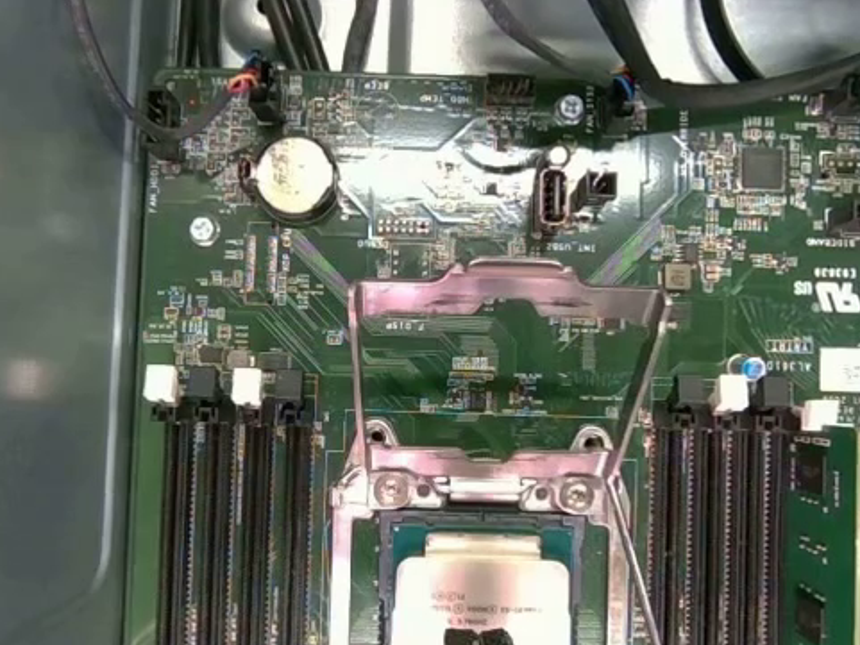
From the image, the width of the coin battery is estimated at two centimetres.
The distance from the coin battery located at column 295, row 177 to the green memory module located at column 821, row 601 is sixteen centimetres.
Between the cpu cover and the coin battery, the one closer to the camera is the cpu cover.
